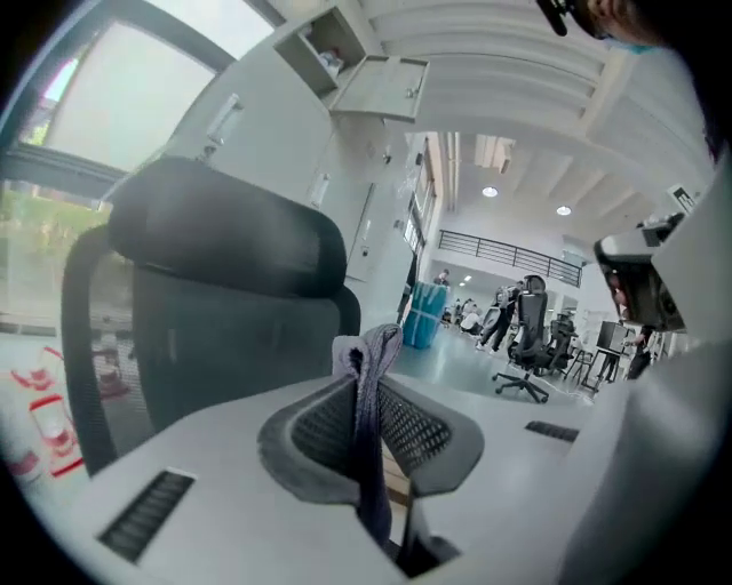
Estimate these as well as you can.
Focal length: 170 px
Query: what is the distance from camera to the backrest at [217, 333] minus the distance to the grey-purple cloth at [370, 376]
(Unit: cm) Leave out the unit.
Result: 12.3
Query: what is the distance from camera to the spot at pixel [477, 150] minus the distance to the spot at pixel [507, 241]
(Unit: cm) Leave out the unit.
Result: -145.4
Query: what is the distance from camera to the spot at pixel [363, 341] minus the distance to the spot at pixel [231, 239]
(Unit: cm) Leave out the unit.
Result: -11.6
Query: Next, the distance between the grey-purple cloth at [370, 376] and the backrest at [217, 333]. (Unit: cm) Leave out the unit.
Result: 26.1
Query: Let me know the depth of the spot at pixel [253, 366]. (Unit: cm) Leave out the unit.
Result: 24.8
